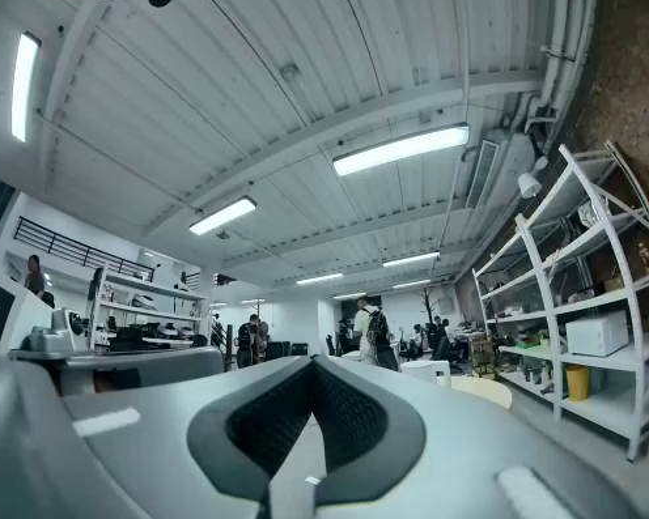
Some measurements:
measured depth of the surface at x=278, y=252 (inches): 153.4
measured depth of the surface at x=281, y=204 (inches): 107.4
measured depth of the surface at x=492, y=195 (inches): 85.4
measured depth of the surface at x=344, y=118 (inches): 57.3
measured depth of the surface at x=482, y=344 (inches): 108.8
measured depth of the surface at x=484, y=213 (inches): 122.4
